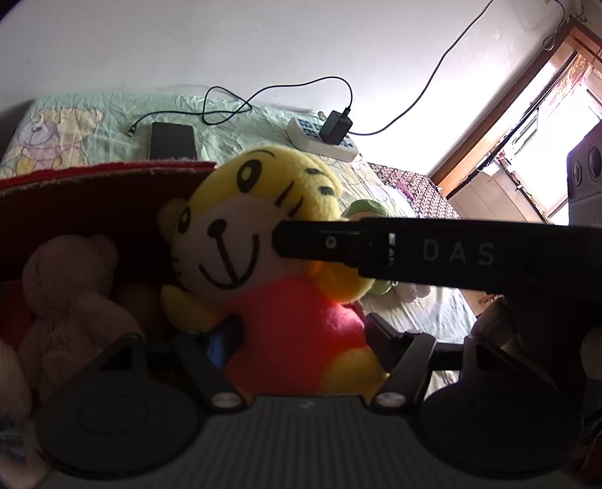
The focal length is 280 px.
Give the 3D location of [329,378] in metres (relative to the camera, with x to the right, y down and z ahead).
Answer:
(0.009, 0.060, 0.115)

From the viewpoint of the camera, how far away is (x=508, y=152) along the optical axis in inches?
68.72

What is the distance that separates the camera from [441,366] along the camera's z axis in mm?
85

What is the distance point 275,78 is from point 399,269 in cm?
66.3

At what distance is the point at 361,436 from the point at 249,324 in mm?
89

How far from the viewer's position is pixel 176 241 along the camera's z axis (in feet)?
0.529

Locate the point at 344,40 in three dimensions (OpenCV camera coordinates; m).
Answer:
(0.088, -0.521, 0.557)

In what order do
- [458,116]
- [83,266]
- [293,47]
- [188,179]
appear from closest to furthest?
1. [83,266]
2. [188,179]
3. [293,47]
4. [458,116]

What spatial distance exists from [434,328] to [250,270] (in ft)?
1.254

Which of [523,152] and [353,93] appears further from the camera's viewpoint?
[523,152]

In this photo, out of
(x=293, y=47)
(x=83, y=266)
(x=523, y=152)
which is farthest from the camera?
(x=523, y=152)

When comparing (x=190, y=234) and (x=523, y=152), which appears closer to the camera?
(x=190, y=234)

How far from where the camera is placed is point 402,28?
572 millimetres

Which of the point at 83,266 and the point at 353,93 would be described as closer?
the point at 83,266

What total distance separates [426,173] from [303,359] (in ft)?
5.077

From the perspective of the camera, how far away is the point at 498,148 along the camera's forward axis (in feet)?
4.686

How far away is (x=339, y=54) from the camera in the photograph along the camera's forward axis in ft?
1.941

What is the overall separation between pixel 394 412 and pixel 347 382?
61 millimetres

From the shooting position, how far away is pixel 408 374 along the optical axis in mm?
69

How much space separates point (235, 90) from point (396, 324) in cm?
59.3

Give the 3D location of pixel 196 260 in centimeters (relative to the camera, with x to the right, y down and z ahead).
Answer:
(-6.4, 0.8, 15.0)

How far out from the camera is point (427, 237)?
0.233ft

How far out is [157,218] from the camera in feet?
0.591
